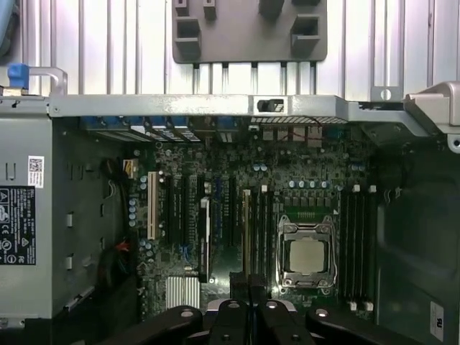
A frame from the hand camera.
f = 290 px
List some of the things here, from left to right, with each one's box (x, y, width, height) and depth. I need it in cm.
- green motherboard: [124, 126, 252, 193]; 36.8 cm
- grey plastic part: [172, 0, 155, 63]; 38.0 cm
- grey plastic part: [405, 82, 55, 71]; 21.9 cm

